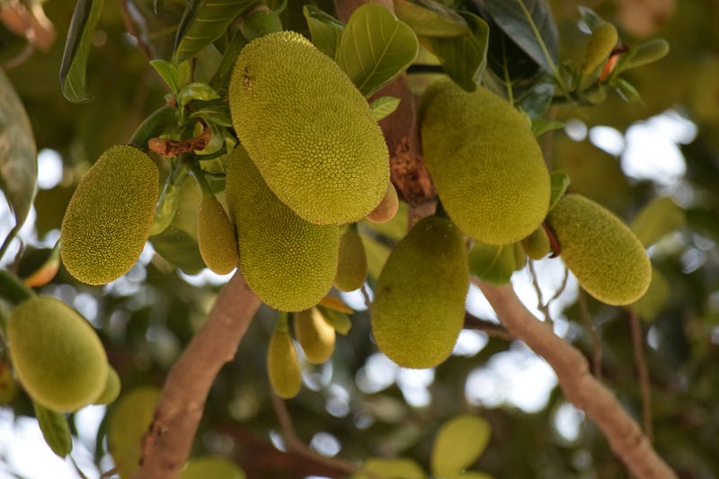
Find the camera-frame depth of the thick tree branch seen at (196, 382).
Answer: The camera is 2.349 m from the thick tree branch seen at (196, 382).
